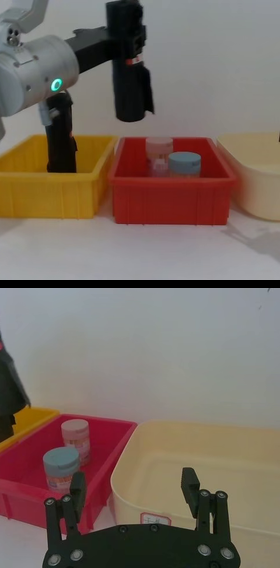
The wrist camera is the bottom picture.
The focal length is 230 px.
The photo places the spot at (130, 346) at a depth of 465 millimetres.
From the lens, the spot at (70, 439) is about 402 millimetres away.
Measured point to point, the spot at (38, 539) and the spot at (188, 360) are 392 millimetres apart.
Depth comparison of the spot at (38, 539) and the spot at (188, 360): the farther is the spot at (188, 360).
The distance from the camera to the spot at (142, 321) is 440 millimetres.
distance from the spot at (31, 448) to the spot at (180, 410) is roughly 309 millimetres
